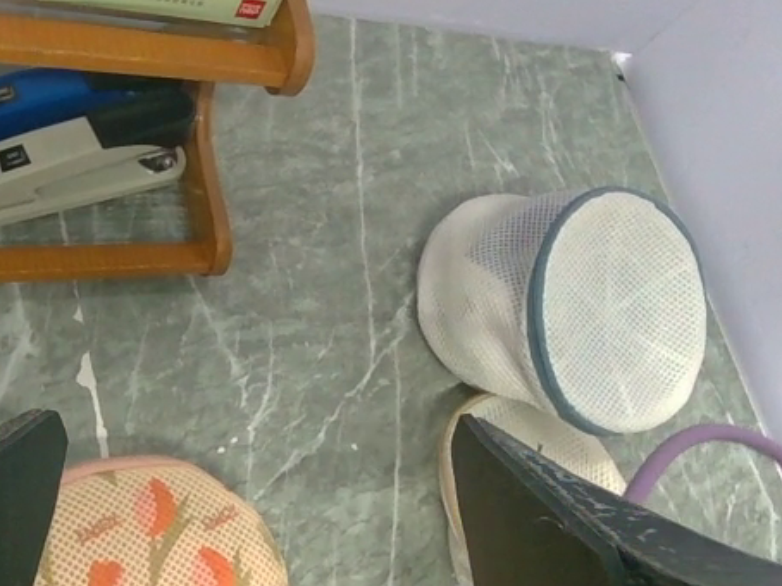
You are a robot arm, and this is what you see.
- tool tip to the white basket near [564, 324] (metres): 0.365
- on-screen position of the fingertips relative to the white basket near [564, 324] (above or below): below
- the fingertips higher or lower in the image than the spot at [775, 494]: higher
